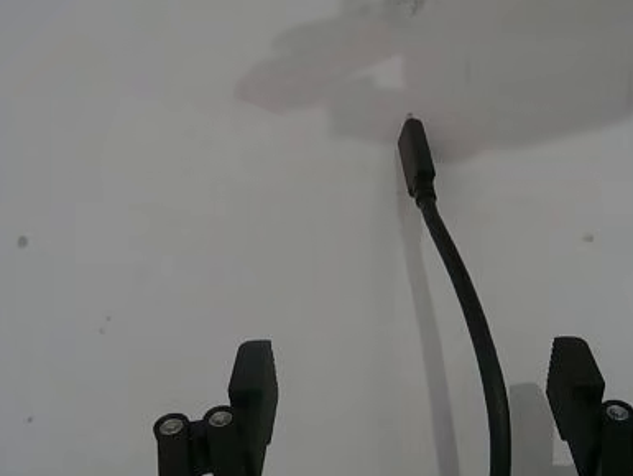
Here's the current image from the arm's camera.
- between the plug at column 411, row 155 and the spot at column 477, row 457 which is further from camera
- The plug at column 411, row 155.
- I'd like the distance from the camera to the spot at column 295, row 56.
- About 296 mm.
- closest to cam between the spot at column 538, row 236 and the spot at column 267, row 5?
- The spot at column 538, row 236.
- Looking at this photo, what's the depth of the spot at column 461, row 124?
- About 254 mm.
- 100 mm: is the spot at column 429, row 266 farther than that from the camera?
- Yes.
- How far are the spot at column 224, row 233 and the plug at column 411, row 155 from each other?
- About 80 mm.
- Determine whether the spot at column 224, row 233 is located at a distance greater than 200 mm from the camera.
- Yes.
